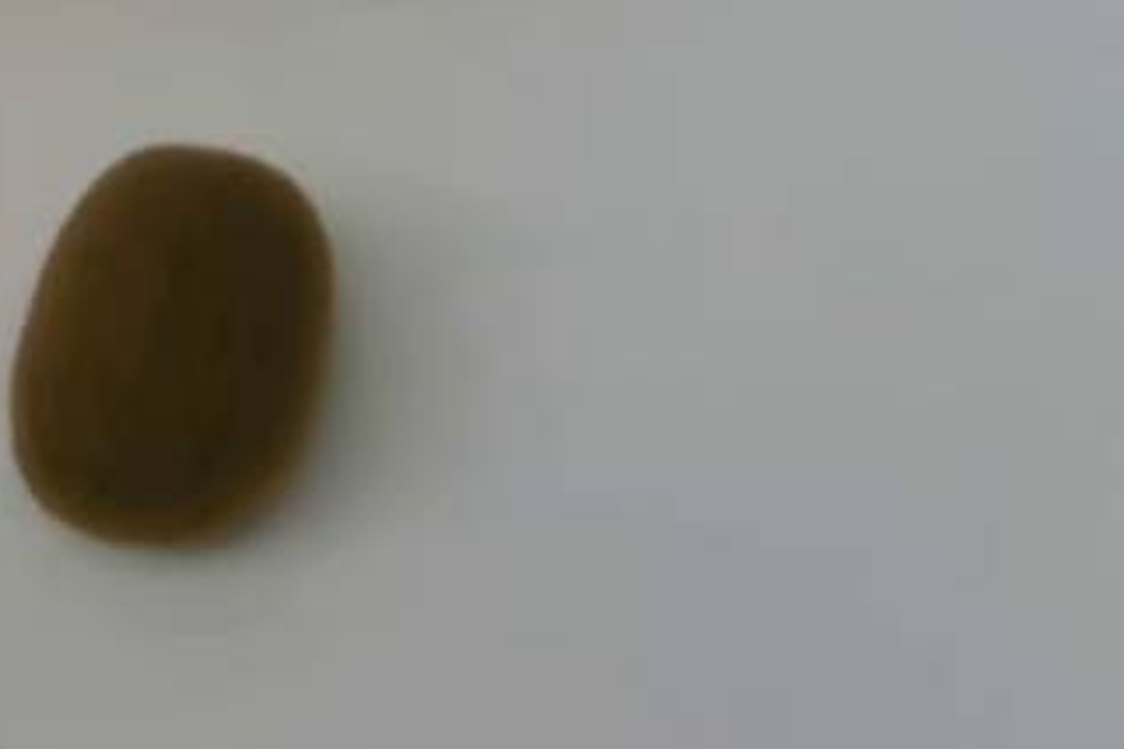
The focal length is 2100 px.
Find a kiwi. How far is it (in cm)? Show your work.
Location: (169, 344)
Opposite edges: (121, 541), (232, 151)
Span in pixels = √((232 − 121)² + (541 − 151)²) = 405 px
Actual span ≈ 7.9 cm
Distance from the camera = focal length × actual span / span in pixels = 2100 × 7.9 / 405 = 41.0 cm
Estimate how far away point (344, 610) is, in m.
0.402
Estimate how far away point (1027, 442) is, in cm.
42.8
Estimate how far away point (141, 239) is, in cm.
39.9
